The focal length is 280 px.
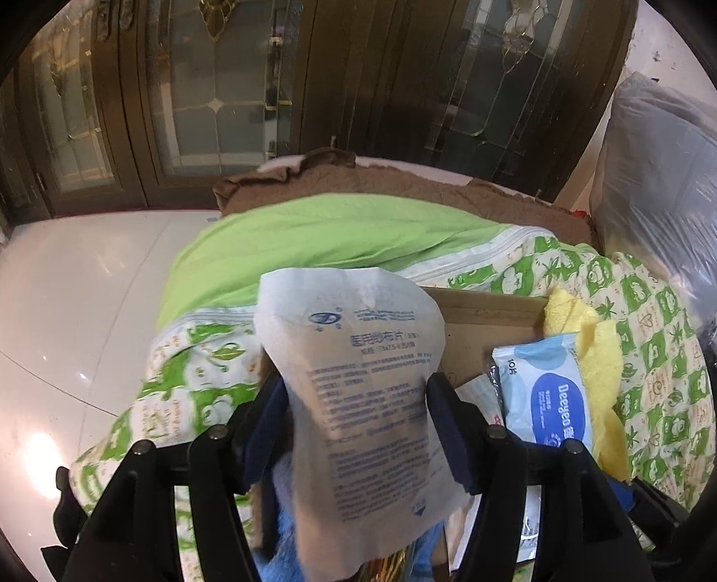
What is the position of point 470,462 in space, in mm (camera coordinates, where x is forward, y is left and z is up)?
(64, -32, -48)

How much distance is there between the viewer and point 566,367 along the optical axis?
0.521 ft

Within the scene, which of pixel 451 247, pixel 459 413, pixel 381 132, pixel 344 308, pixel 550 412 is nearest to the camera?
pixel 459 413

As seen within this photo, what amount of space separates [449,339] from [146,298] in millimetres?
885

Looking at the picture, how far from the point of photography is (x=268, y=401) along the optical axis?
8.9 centimetres

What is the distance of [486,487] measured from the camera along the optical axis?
54mm

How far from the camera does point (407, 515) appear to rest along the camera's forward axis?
9.3 centimetres

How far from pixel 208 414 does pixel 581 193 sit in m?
1.167

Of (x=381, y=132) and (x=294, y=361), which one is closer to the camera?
(x=294, y=361)

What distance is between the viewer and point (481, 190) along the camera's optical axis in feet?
1.343

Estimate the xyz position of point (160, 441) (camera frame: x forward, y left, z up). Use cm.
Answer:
(11.9, 11.8, -8.8)

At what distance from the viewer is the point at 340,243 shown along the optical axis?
7.45 inches

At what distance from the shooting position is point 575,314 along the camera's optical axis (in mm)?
176

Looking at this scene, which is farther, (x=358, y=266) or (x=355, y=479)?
(x=358, y=266)

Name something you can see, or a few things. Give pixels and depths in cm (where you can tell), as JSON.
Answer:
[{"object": "white paper pouch", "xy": [356, 361], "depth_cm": 10.9}, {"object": "cardboard box", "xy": [492, 315], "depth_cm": 20.1}, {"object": "green-printed quilt", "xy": [652, 361]}]

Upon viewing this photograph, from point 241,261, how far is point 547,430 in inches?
9.84

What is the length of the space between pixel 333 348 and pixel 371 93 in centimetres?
79.1

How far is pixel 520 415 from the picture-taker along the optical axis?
0.505ft
